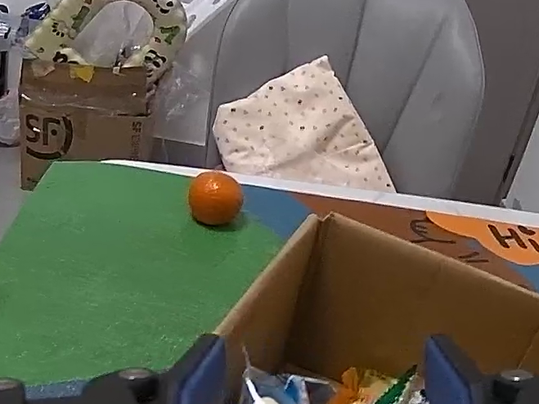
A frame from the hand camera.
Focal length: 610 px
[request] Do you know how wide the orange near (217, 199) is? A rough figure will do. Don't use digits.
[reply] four centimetres
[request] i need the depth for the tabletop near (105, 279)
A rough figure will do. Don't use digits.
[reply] thirty-seven centimetres
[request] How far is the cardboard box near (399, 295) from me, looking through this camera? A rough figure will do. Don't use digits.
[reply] thirty centimetres
